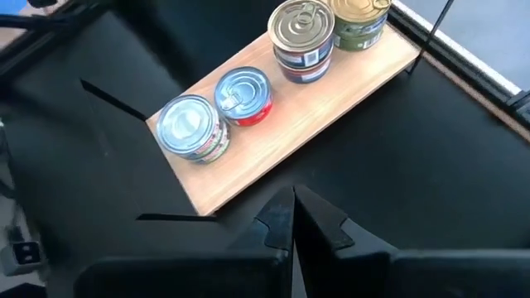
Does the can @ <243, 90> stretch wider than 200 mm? no
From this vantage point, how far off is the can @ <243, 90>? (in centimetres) Looks like 39.0 cm.
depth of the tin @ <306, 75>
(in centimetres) The camera is 39.0 cm from the tin @ <306, 75>.
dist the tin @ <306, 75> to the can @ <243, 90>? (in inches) Looks like 3.7 in.
